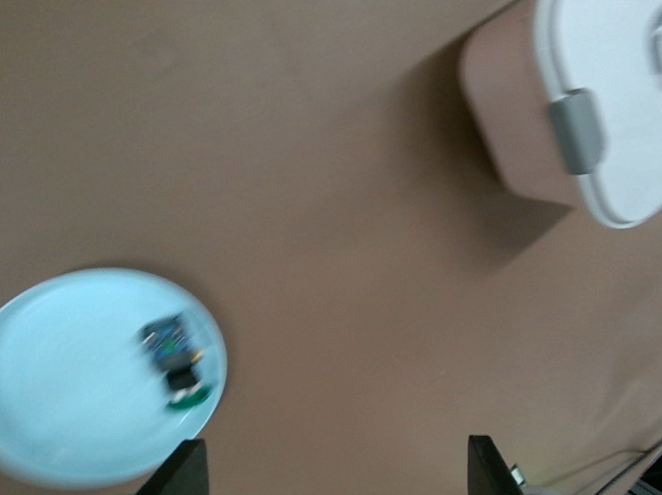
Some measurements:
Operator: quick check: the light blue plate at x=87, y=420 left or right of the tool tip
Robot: Left.
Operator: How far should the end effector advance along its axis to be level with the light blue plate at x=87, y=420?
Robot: 8.1 inches.
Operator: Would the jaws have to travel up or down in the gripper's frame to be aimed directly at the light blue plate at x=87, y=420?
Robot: Down.
